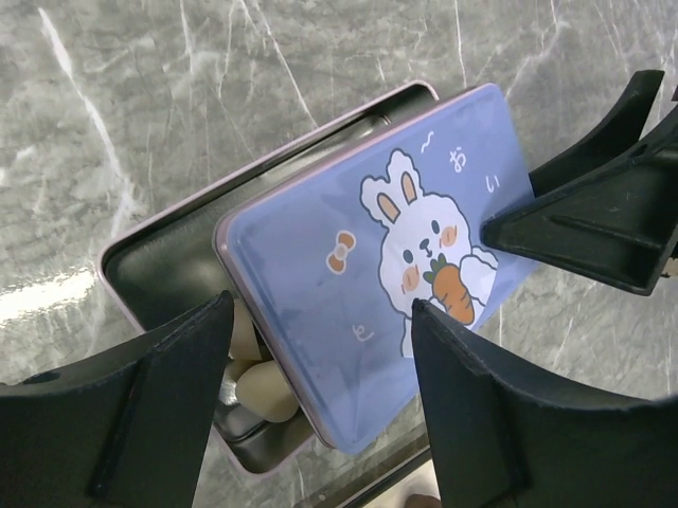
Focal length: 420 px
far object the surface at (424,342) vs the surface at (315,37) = surface at (315,37)
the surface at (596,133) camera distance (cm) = 24.7
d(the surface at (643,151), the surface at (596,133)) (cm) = 7.1
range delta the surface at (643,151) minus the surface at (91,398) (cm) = 11.8
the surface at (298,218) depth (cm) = 16.2
